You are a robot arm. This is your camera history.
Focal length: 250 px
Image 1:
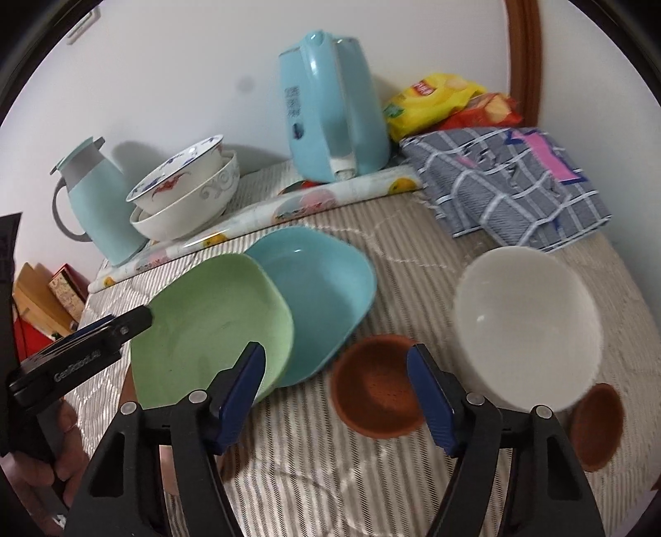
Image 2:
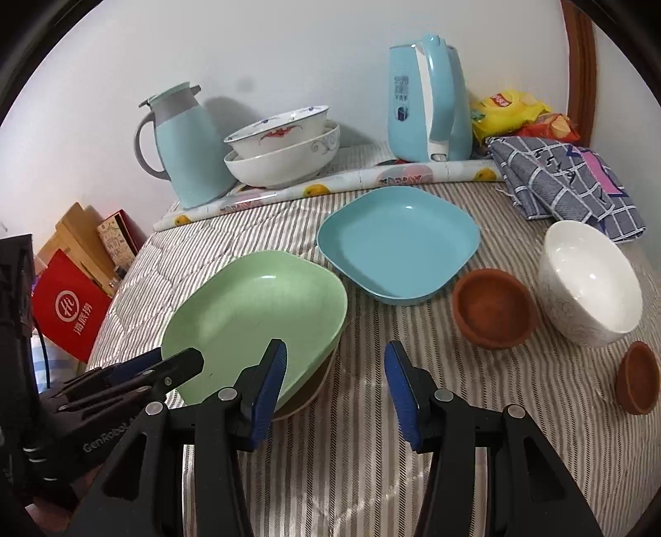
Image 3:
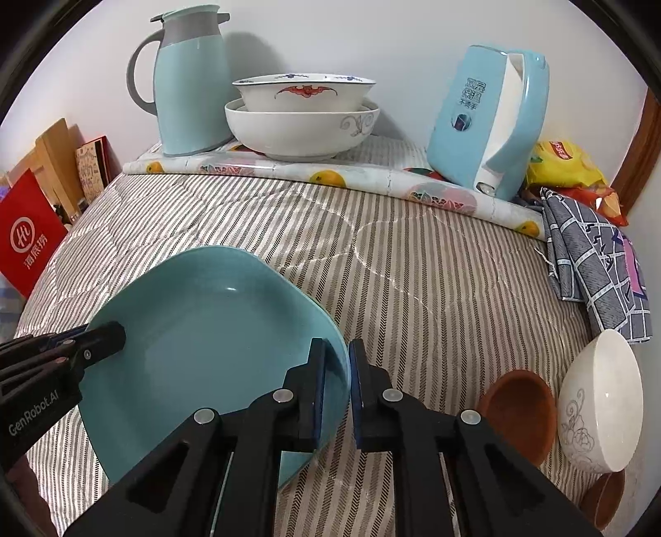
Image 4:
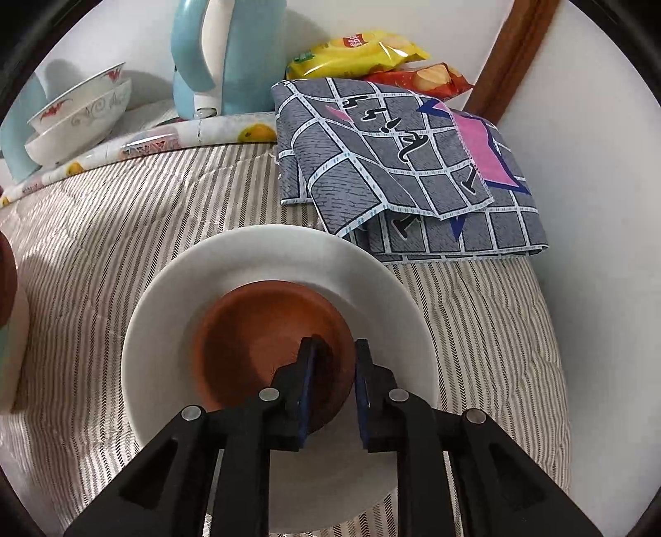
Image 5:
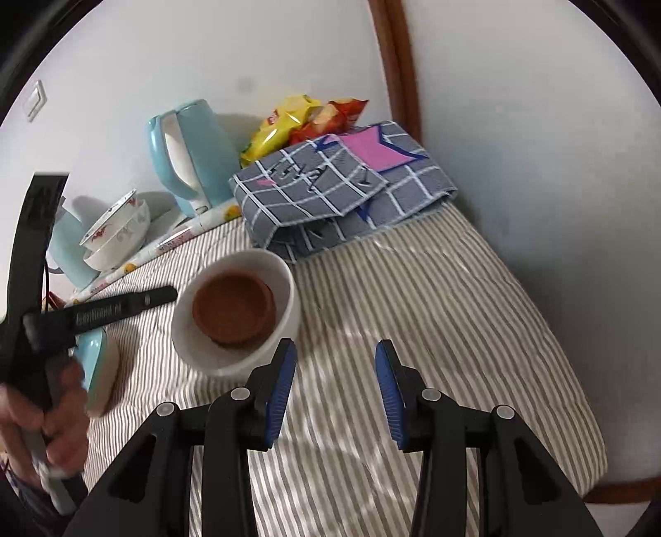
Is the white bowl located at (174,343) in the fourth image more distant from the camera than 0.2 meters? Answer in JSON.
{"value": false}
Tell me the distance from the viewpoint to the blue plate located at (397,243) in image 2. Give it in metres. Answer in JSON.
{"value_m": 0.254}
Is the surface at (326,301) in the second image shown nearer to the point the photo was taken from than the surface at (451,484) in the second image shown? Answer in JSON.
{"value": false}
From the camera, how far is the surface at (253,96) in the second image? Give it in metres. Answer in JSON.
{"value_m": 0.382}
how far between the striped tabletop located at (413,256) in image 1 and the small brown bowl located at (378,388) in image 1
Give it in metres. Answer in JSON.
{"value_m": 0.133}
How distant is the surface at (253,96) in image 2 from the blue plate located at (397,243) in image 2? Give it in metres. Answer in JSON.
{"value_m": 0.415}
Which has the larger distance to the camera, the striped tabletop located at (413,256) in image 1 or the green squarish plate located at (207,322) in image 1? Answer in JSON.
{"value": "striped tabletop"}
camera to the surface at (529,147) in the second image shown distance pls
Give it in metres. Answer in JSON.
{"value_m": 0.245}
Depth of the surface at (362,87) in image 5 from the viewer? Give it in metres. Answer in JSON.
{"value_m": 0.435}
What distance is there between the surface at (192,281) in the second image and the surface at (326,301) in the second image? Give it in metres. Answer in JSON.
{"value_m": 0.207}
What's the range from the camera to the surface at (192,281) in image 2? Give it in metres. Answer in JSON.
{"value_m": 0.293}
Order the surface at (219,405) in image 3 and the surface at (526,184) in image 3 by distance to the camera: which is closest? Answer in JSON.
{"value": "surface at (219,405) in image 3"}
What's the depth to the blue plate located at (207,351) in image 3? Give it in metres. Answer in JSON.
{"value_m": 0.135}
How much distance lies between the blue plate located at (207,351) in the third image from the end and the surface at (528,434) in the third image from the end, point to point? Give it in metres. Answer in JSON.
{"value_m": 0.220}
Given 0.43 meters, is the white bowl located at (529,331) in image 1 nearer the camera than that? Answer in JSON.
{"value": true}
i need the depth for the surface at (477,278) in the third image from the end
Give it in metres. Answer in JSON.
{"value_m": 0.206}
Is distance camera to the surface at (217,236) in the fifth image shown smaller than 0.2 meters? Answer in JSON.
{"value": false}
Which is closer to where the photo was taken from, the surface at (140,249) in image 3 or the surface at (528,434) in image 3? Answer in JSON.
{"value": "surface at (528,434) in image 3"}
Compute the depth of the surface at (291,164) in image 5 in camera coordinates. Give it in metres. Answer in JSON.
{"value_m": 0.322}
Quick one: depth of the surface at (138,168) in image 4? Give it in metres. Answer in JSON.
{"value_m": 0.185}
